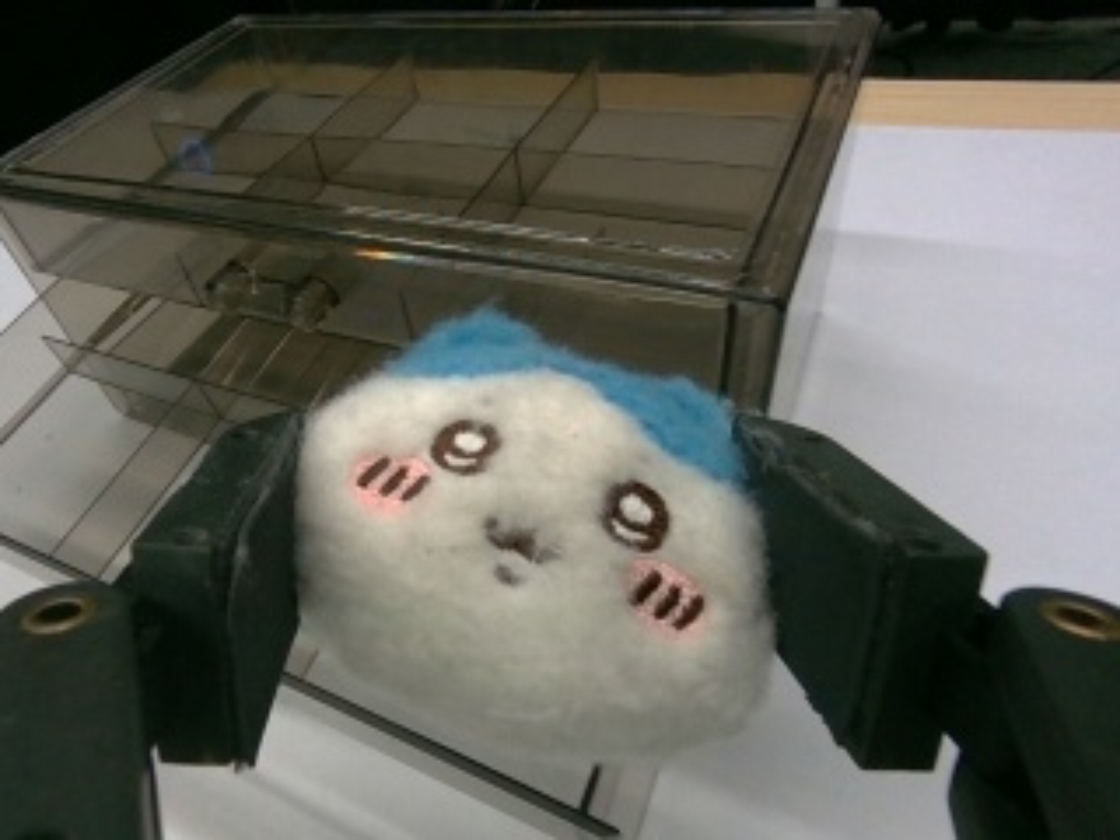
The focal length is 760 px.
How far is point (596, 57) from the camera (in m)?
0.241
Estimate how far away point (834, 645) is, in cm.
7.0
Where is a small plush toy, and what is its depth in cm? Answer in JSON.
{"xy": [530, 547], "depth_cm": 7.1}
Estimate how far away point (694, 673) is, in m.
0.071
